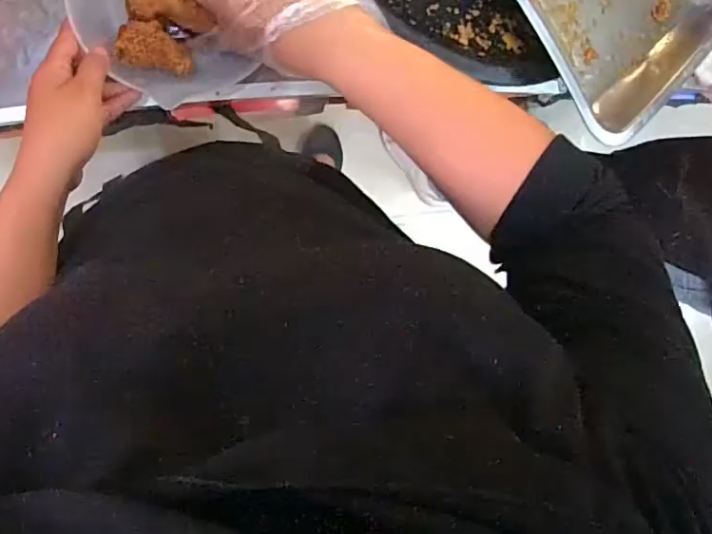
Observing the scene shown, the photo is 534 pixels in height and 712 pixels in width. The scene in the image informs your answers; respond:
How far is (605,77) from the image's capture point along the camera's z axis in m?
0.508

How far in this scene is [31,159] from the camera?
334mm

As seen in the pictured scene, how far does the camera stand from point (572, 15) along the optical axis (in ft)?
1.609

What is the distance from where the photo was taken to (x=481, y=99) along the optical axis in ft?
1.301

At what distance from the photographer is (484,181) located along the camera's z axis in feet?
1.283

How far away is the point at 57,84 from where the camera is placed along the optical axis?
0.348 meters

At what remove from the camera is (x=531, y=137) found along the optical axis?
40.7cm

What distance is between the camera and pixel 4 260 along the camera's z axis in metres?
0.328

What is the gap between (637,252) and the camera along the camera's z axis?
34.1cm

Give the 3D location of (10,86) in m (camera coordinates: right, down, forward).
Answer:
(-0.279, -0.153, 0.410)
